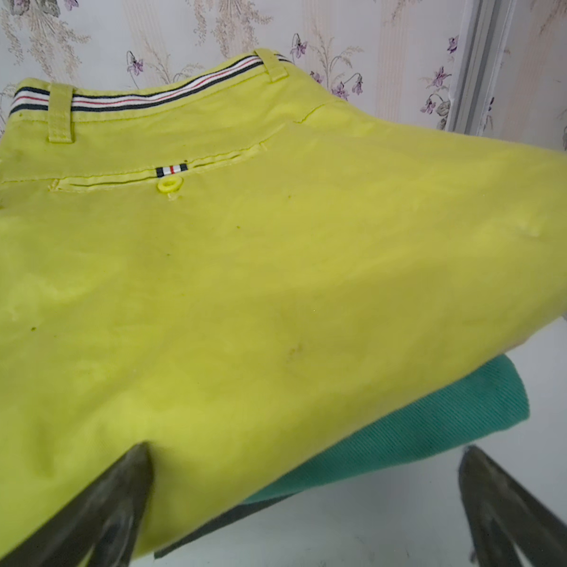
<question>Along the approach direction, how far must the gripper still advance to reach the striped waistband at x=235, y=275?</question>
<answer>The gripper's remaining advance to be level with the striped waistband at x=235, y=275 is 2.6 in.</answer>
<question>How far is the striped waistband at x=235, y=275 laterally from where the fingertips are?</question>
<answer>Laterally, the striped waistband at x=235, y=275 lies away from the gripper tips by 1.2 in left.</answer>
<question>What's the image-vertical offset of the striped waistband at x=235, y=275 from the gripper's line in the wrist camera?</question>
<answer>In the gripper's own frame, the striped waistband at x=235, y=275's up/down displacement from the approach line is 1.0 in up.</answer>
